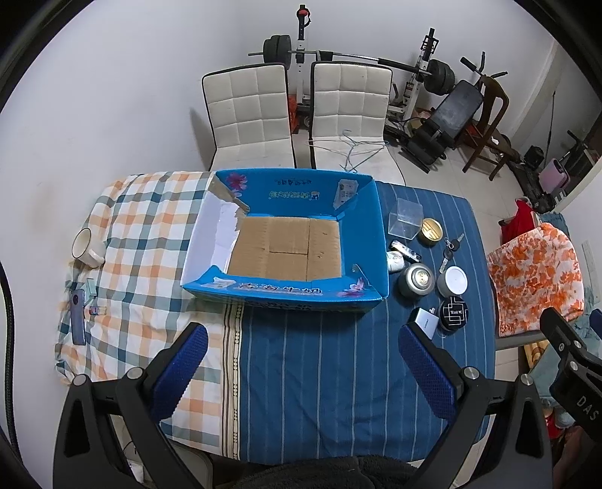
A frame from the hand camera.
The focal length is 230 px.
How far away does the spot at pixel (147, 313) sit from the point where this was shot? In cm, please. 42.9 cm
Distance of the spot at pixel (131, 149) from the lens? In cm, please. 64.4 cm
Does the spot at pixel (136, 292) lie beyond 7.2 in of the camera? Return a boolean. true
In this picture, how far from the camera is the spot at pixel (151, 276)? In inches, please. 18.4 in
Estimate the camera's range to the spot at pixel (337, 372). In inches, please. 15.6 in
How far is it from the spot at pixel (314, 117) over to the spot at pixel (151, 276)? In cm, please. 100.4 cm
